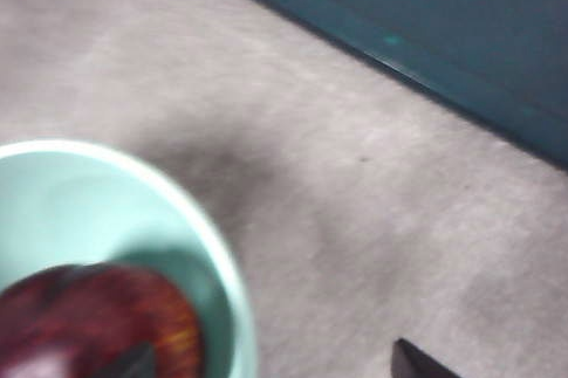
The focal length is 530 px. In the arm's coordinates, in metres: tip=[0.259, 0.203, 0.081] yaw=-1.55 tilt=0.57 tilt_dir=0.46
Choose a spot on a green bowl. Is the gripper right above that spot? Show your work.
Green bowl: at (18, 210)
Going straight down, the gripper lands at: (314, 342)
Offset right in the image ~ -0.088 m
Offset up in the image ~ 0.041 m
Image right, in the arm's axes = (cos(yaw), sin(yaw)) = (cos(-1.55), sin(-1.55)) = (0.021, -1.000)
Image up, in the arm's axes = (-sin(yaw), cos(yaw)) = (1.000, 0.021)
Move = offset right * image right + offset up * image up = -0.088 * (0.021, -1.000) + 0.041 * (1.000, 0.021) = (0.039, 0.089) m
Target = tip + move = (0.259, 0.203) + (0.039, 0.089) = (0.298, 0.292) m
Length of the move = sqrt(0.039**2 + 0.089**2) = 0.097 m
Lined up (within 0.02 m)? 0.097 >= 0.02, so no
